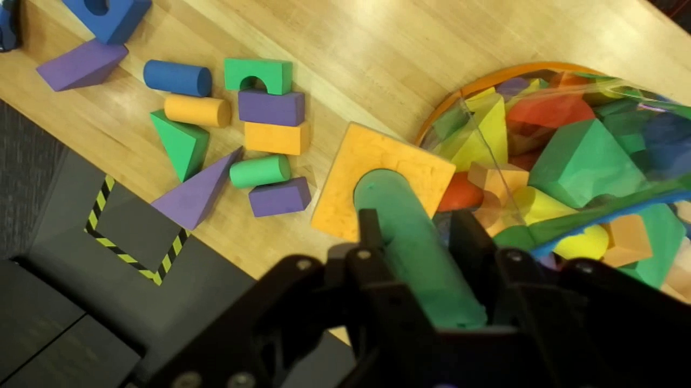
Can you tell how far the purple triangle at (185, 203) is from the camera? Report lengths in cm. Estimated at 56 cm.
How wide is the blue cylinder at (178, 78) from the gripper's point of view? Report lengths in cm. Around 4 cm across.
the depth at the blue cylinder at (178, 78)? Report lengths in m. 0.50 m.
